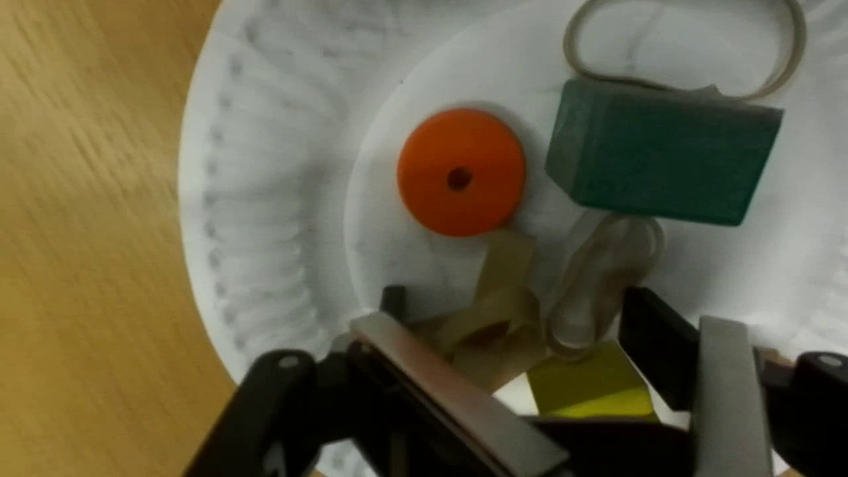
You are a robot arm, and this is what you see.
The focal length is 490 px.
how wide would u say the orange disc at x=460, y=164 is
3.8 cm
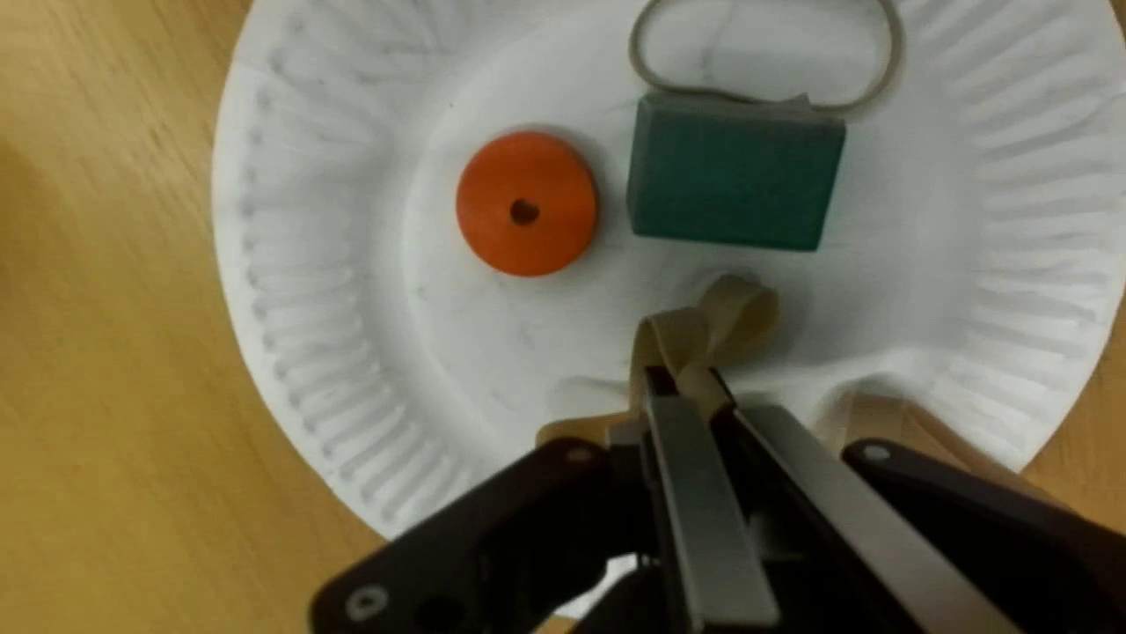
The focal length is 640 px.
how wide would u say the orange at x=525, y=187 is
3.8 cm
